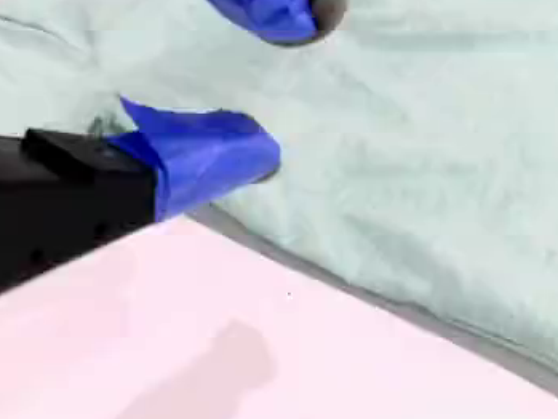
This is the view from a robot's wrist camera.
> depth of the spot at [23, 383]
13.2 cm
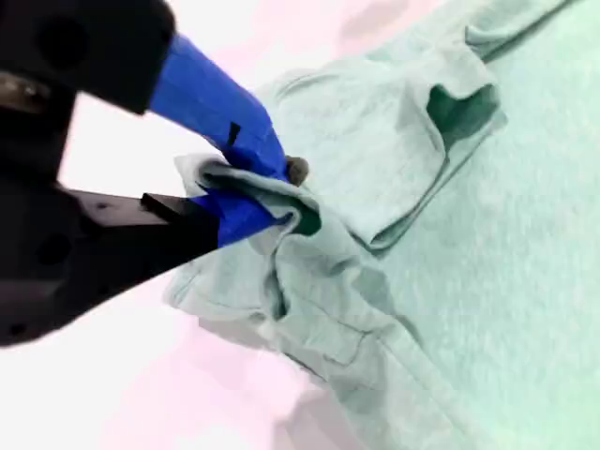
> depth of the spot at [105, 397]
20.3 cm
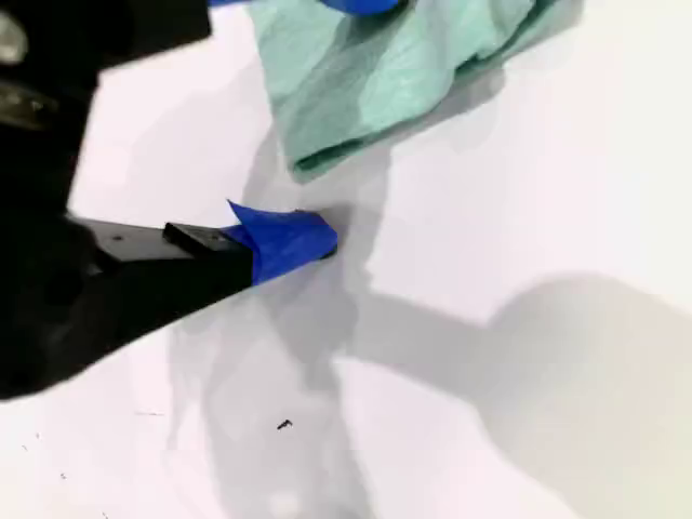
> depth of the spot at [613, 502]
6.9 cm
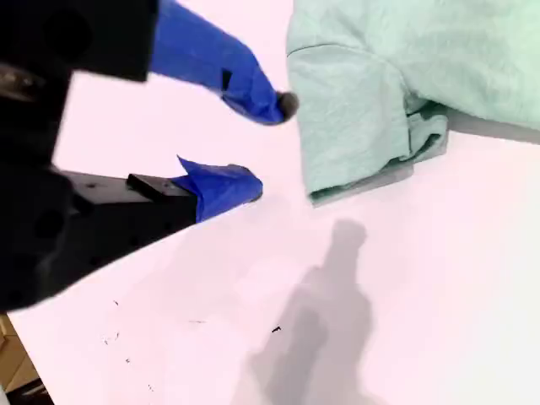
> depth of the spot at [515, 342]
10.4 cm
